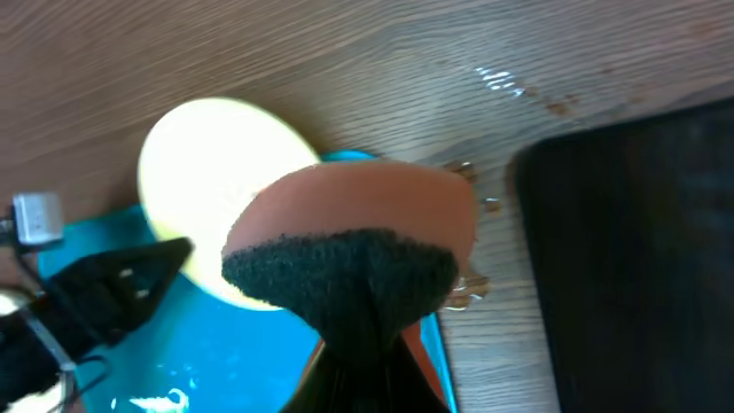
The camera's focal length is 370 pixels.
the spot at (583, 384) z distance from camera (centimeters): 29
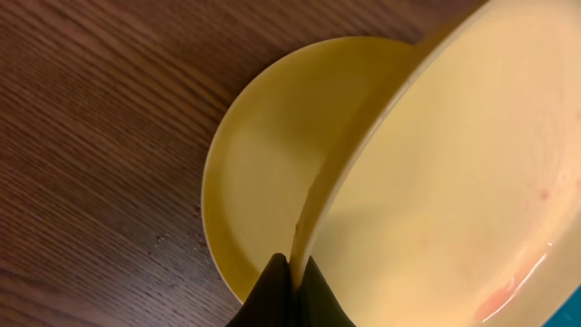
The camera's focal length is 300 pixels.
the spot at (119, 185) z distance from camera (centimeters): 18
